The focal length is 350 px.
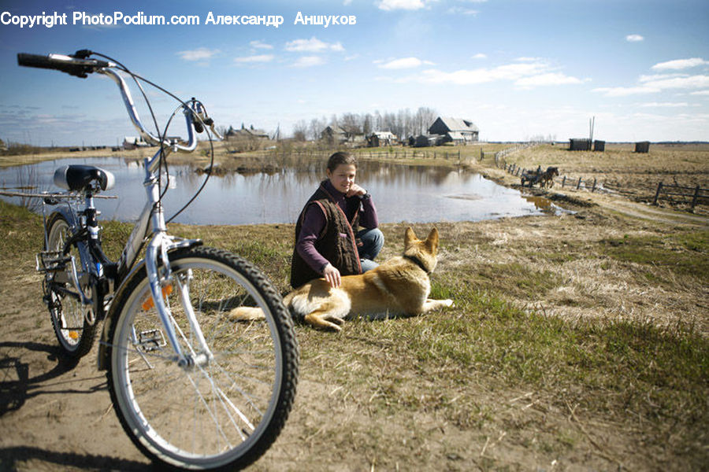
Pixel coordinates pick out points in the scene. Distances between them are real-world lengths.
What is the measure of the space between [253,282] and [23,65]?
2129mm

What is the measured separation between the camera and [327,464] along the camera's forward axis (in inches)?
78.7

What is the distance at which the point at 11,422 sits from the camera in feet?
7.74

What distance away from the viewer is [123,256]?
2.74 metres

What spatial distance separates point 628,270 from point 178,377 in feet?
25.6

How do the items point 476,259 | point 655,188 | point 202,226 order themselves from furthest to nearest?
point 655,188 → point 202,226 → point 476,259

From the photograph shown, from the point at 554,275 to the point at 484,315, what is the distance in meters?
2.97

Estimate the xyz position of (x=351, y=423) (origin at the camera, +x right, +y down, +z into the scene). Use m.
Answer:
(-0.02, 1.23, 2.31)

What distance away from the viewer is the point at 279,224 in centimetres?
1378

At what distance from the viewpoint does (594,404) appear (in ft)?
7.95

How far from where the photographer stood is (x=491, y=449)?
2086 mm

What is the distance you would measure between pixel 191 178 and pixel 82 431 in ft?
111

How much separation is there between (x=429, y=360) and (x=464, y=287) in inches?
96.8

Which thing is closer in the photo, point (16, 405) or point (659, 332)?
point (16, 405)

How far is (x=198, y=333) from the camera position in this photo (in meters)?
1.93

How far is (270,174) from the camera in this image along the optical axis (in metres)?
38.5

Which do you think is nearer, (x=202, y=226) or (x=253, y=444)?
(x=253, y=444)

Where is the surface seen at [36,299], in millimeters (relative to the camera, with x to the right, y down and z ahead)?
(-4039, 806, 4488)

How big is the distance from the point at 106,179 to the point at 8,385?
1817mm

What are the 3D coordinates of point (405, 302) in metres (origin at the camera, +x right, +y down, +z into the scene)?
(0.59, 0.77, 4.07)

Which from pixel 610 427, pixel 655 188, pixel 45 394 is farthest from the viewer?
pixel 655 188

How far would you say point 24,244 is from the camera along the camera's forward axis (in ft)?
22.3

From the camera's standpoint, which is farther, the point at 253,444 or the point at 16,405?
the point at 16,405
